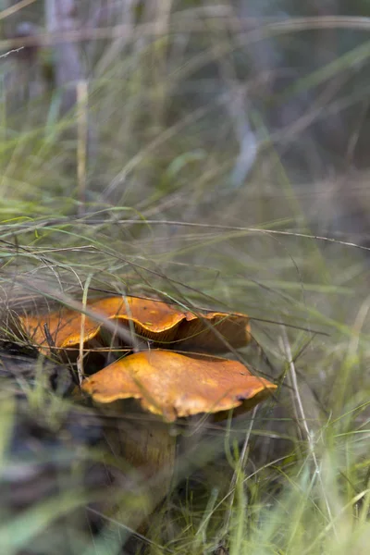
Question: In three-dimensional space, how far apart are the mushroom cluster located at [155, 367] and the brown mushroom cap located at [142, 323]? A rough figure will do.
Answer: 1 inch

Question: the mushroom stem located at [139, 463] broader than 2.3 inches
Answer: No

Question: how far between the mushroom stem located at [139, 463] and the thin stick located at [81, 142]
A rough figure will do.
Answer: 9 inches

